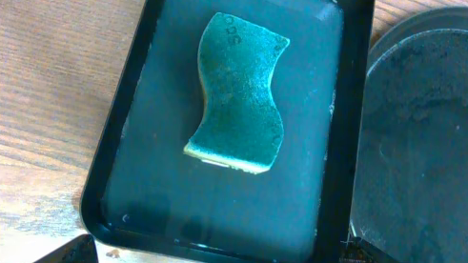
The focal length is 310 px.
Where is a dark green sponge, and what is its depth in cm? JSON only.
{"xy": [235, 139], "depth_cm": 22.8}
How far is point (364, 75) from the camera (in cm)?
25.5
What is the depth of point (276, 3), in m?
0.292
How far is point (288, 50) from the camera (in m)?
0.285
